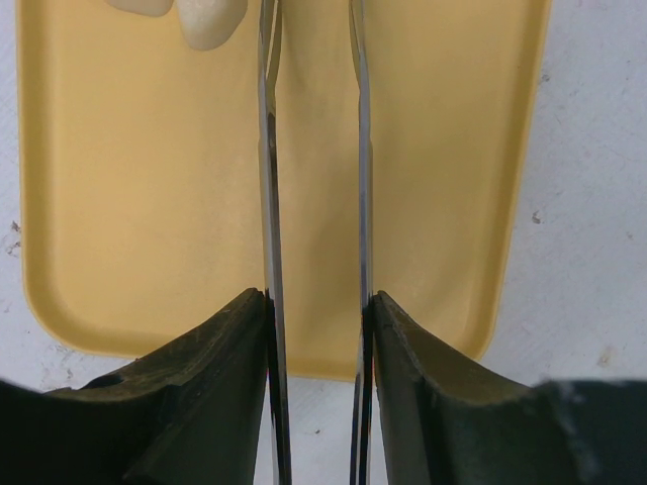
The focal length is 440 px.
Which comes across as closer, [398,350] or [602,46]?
[398,350]

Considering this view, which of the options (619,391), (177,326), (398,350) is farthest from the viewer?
(177,326)

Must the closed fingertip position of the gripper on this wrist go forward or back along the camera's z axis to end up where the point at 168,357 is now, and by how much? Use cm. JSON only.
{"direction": "back", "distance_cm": 6.2}

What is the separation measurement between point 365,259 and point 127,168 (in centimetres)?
11.9

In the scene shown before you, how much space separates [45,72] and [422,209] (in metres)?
0.181

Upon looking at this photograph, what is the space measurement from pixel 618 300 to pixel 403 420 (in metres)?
0.189

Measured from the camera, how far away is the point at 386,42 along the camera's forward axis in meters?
0.192

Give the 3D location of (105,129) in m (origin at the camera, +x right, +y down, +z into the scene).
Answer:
(-0.100, -0.052, 0.203)

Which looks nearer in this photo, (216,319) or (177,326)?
(216,319)

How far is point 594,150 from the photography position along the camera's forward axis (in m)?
0.198

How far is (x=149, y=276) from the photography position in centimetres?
21.5

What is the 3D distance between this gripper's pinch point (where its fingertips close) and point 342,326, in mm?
71

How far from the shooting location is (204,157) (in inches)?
8.01

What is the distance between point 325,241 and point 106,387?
0.146 metres

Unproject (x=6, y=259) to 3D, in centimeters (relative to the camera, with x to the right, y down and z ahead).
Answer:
(-15.7, 0.8, 21.8)

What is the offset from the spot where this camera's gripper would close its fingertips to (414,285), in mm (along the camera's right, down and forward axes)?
(46, 2, 61)

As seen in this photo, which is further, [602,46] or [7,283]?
[7,283]

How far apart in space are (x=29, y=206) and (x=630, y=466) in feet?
0.775

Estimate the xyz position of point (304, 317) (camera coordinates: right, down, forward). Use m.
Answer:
(-0.009, 0.037, 0.215)

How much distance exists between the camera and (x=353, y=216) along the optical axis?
0.675ft

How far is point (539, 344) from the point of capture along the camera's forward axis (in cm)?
21.5

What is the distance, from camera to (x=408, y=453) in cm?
7.0

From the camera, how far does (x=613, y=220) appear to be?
20.3 cm

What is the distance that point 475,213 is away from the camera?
203mm

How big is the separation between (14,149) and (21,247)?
0.047 metres

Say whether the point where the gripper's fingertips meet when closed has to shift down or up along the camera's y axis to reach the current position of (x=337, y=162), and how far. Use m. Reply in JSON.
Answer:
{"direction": "up", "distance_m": 0.056}

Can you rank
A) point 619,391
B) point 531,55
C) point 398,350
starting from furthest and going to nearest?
point 531,55 > point 398,350 > point 619,391
